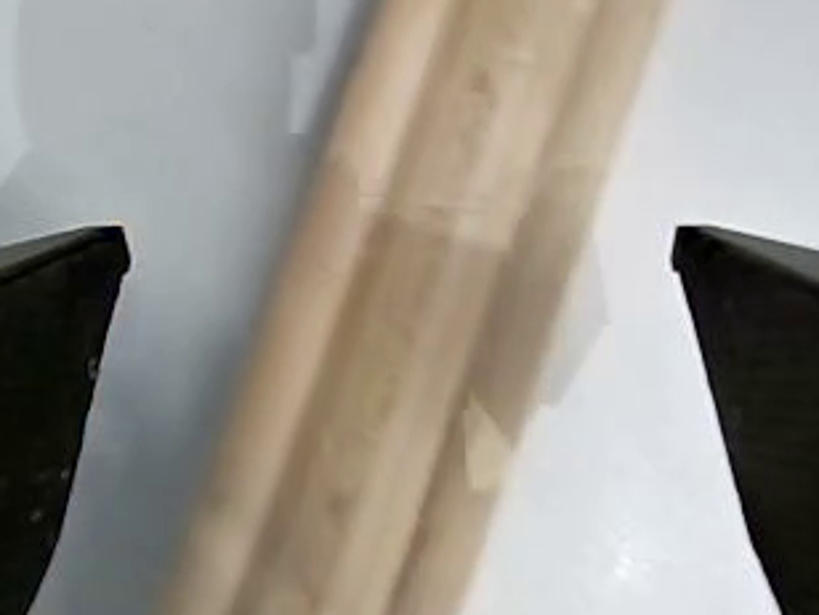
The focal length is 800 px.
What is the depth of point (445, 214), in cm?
11.4
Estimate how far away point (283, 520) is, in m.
0.10
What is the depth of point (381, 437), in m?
0.11
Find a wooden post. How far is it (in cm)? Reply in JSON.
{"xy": [341, 525], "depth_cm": 10.6}
